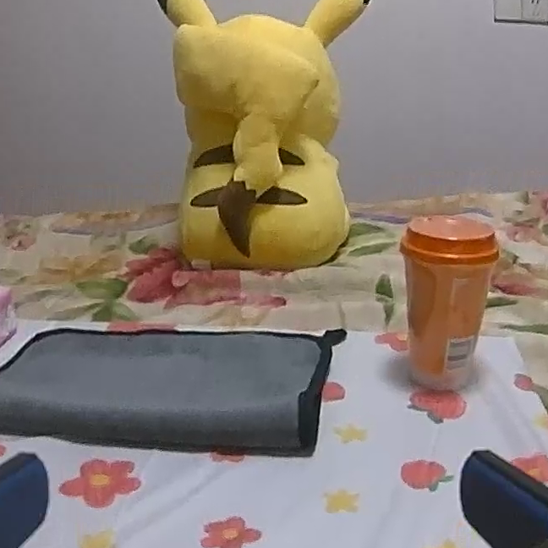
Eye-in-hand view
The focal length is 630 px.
versus the grey towel @ [167, 391], is the yellow Pikachu plush @ [256, 85] farther or closer in camera depth? farther
If the camera stays put, does the grey towel @ [167, 391] need to go right or left to end up horizontally centred? right
In the image, to move the grey towel @ [167, 391] to the orange cup @ [449, 254], is the direction down or up? up
